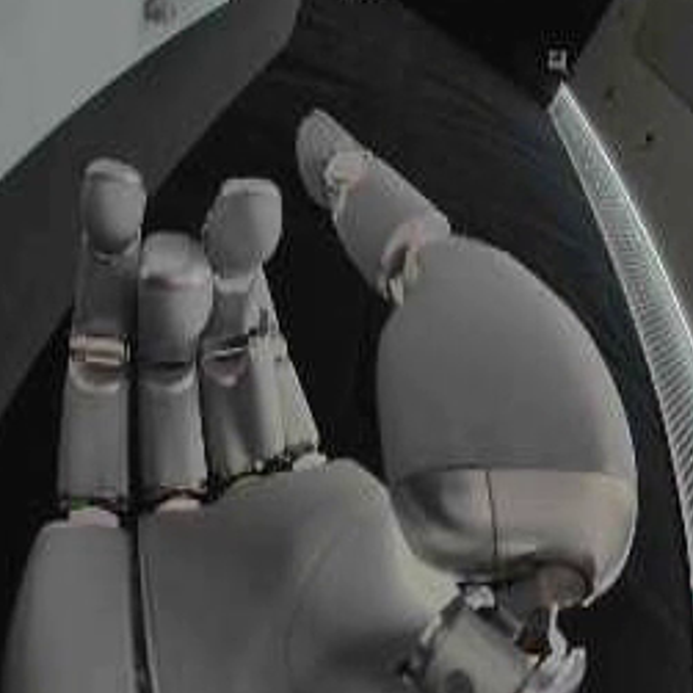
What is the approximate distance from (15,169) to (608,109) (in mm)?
2888

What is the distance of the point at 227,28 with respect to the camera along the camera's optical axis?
39.0 centimetres

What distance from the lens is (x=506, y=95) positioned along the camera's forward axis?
2.351 meters

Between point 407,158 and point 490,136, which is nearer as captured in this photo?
point 407,158

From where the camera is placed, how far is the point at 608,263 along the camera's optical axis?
1.675 m

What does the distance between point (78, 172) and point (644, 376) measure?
73.10 inches

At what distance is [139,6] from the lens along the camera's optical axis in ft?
0.652

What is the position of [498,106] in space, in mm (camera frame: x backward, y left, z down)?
(-2125, -1034, -1234)

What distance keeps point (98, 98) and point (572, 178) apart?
260.4 cm

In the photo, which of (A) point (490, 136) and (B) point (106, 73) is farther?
(A) point (490, 136)

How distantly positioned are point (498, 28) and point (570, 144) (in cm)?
89.3

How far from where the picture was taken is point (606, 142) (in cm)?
192.8

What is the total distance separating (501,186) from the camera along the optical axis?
1552 mm

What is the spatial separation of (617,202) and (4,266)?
8.121 ft

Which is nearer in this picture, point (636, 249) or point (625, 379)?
point (625, 379)

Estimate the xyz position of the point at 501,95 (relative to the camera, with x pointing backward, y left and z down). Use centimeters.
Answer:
(-230.1, -115.5, -141.3)

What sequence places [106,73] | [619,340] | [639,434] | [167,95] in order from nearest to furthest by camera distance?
[106,73] < [167,95] < [639,434] < [619,340]

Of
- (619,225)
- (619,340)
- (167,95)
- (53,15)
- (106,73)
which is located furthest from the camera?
(619,225)

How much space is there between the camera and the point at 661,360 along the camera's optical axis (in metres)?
1.304

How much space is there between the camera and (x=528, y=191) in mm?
1648

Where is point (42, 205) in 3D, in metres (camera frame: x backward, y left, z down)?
(-0.210, 0.225, -0.072)

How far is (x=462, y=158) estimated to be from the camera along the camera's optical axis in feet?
5.033

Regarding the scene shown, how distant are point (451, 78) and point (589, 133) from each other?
1070mm
